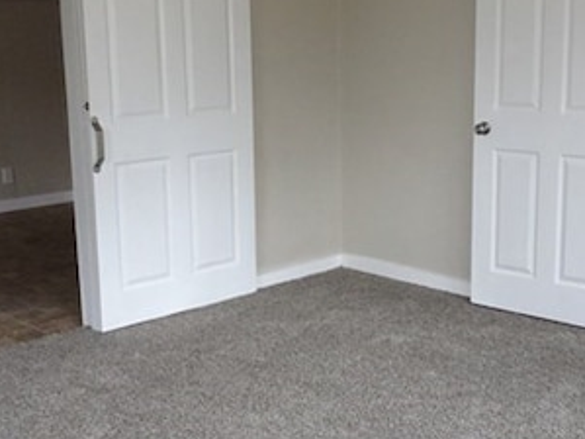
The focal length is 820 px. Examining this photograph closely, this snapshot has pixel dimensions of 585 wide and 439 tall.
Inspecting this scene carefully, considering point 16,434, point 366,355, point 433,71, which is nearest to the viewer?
point 16,434

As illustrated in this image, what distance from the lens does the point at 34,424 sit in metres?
3.02

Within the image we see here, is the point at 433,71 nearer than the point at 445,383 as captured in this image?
No

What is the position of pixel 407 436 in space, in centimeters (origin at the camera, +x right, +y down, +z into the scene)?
(39, 72, 281)

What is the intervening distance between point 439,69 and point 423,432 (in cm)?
198

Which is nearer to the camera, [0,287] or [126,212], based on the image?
[126,212]

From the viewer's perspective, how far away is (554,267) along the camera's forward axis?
3.75 m

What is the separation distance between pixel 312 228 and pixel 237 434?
77.0 inches

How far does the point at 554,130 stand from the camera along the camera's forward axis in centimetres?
360

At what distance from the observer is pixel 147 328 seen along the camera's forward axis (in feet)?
12.9

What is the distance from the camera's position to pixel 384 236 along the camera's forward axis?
15.1 feet

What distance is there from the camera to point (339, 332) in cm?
378

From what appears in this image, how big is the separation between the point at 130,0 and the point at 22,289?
5.88ft

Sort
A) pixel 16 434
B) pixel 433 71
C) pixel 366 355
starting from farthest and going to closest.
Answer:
pixel 433 71 > pixel 366 355 > pixel 16 434

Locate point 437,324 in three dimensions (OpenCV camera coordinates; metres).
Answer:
(0.68, 0.48, 3.83)

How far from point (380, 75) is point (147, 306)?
1697 mm

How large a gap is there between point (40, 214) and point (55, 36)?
4.53ft

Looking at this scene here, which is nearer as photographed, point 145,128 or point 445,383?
point 445,383

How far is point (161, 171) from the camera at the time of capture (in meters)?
3.94

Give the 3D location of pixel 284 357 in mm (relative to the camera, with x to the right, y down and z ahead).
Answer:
(-28, 575, 3518)

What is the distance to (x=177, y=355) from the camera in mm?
3586

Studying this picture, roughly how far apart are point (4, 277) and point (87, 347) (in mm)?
1357

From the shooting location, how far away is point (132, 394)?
10.6ft
